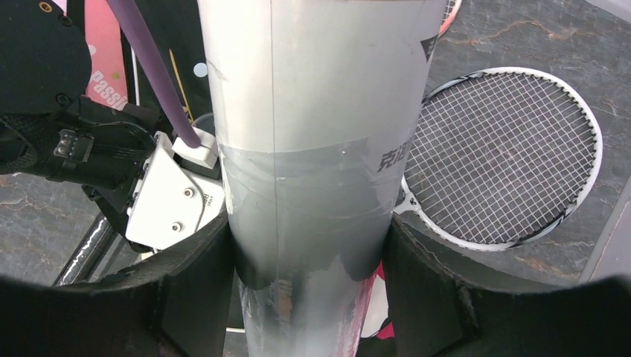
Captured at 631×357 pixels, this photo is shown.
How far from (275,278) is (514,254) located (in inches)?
13.59

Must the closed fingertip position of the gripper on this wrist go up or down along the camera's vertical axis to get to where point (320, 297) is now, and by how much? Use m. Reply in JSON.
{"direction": "down", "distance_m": 0.025}

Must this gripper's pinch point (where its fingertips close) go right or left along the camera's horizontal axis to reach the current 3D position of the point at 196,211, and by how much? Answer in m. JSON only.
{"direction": "left", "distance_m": 0.062}

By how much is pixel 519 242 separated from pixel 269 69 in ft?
1.23

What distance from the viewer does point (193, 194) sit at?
17.5 cm

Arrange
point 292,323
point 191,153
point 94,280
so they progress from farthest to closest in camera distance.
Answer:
point 94,280 → point 191,153 → point 292,323

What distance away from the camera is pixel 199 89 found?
1.133ft

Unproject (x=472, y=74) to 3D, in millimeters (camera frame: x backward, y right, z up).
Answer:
(-386, 192, 127)

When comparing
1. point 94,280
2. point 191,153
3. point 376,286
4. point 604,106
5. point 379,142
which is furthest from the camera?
point 604,106

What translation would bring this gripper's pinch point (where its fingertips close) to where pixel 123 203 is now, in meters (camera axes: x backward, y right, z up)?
(-0.069, -0.128, 0.001)

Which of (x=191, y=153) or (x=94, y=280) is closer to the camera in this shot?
(x=191, y=153)

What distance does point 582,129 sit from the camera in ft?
1.22

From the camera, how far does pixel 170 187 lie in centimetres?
17.4

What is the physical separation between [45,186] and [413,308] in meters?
0.45

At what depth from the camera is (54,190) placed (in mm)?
378

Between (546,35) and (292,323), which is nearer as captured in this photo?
(292,323)

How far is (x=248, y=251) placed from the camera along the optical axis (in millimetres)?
110

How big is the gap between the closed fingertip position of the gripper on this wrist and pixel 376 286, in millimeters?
210

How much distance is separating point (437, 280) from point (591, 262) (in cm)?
40.0

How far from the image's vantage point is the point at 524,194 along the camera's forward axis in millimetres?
362

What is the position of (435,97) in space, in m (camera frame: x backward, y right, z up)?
(-0.384, 0.146, 0.099)

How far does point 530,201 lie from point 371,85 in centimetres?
37.0

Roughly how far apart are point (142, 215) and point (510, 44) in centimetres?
44.1

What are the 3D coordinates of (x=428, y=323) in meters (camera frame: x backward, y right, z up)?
(-0.084, 0.030, -0.038)

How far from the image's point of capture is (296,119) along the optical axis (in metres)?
0.08

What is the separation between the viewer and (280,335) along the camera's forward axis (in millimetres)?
128

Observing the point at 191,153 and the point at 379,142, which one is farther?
the point at 191,153
